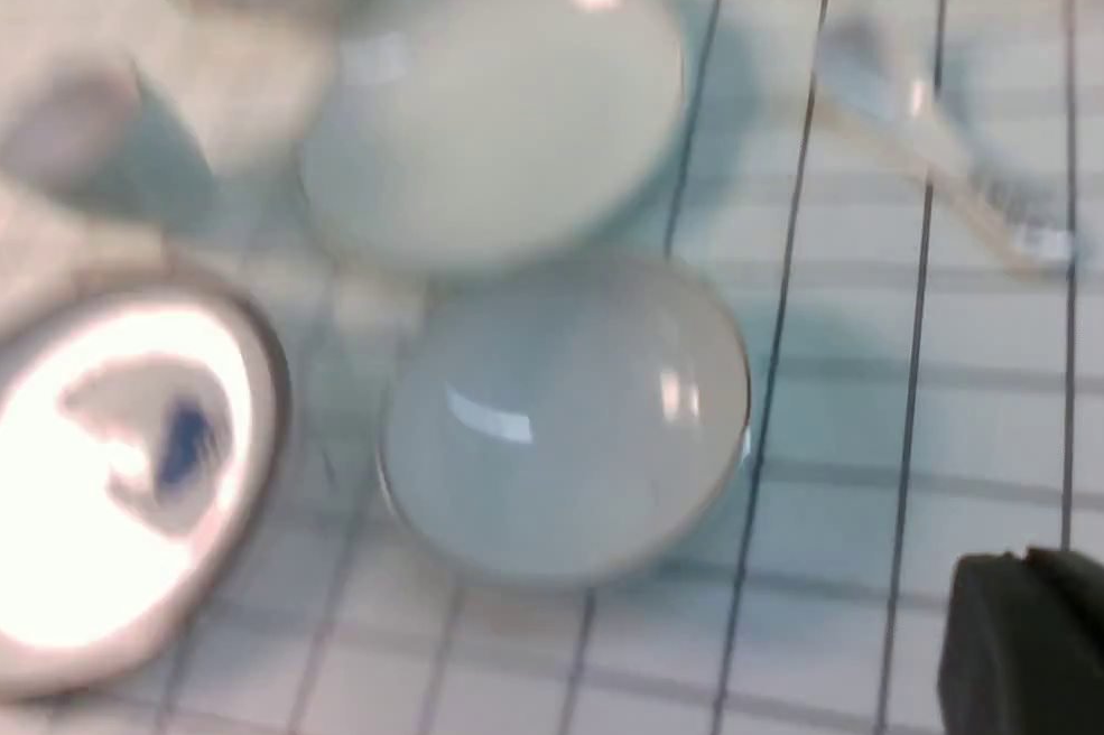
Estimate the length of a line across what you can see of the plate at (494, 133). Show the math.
Actual size ≈ 16.8 cm
Edge pixels: (301, 162), (682, 85)
Apparent size = √((682 − 301)² + (162 − 85)²) = 389 px
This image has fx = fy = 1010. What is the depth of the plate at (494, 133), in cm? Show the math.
Distance = focal length × actual size / apparent size = 1010 × 16.8 / 389 = 43.6 cm
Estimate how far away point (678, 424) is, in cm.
35.7
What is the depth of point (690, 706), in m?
0.316
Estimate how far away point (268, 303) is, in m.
0.431
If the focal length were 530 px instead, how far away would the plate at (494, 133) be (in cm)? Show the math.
Distance = focal length × actual size / apparent size = 530 × 16.8 / 389 = 22.9 cm
